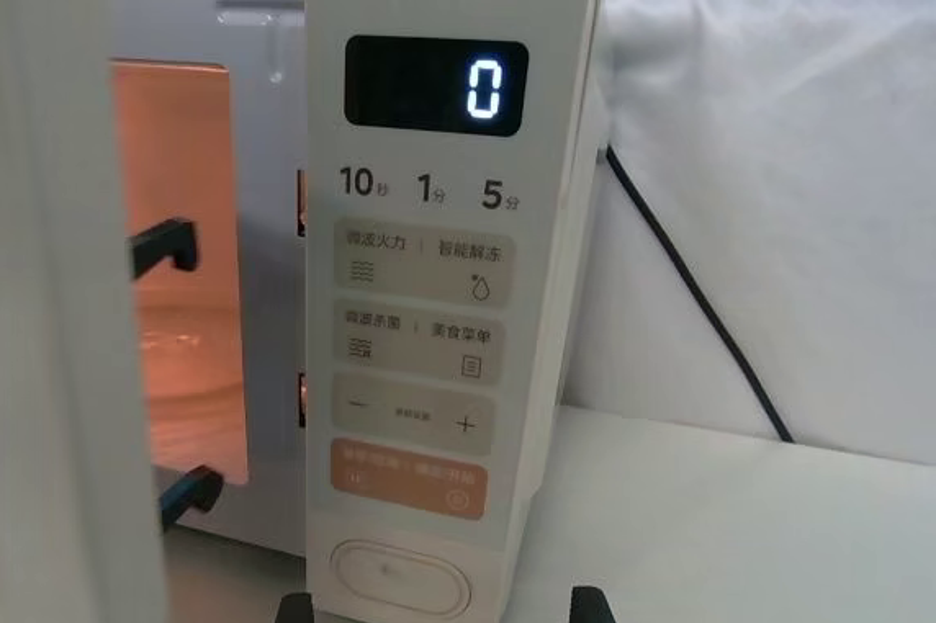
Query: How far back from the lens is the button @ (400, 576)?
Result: Measured from the camera, the button @ (400, 576) is 0.251 m away.
